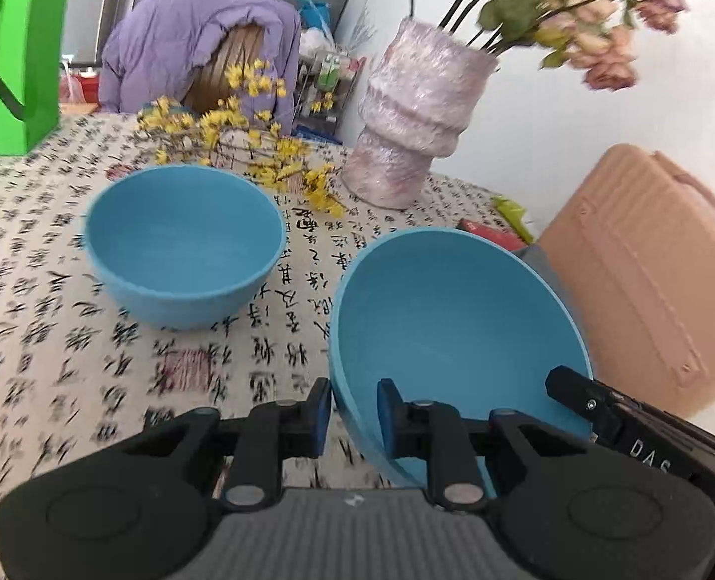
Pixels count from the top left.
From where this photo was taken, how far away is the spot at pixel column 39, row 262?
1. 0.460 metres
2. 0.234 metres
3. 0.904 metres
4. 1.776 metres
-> 2.
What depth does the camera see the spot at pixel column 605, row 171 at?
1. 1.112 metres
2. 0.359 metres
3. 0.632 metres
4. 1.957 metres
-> 2.
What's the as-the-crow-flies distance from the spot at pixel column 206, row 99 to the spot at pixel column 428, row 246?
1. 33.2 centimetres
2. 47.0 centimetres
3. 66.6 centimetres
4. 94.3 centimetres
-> 4.
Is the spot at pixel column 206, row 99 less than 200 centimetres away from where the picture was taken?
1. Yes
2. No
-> 1.
